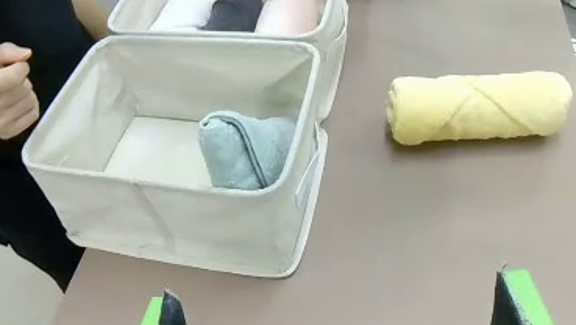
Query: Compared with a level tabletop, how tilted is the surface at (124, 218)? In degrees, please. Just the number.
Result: 90
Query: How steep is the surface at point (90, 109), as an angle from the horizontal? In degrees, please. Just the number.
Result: 84
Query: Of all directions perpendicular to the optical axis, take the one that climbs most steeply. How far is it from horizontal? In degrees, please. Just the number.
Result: 41
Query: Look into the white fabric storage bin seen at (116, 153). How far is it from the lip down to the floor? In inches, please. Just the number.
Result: 5.3
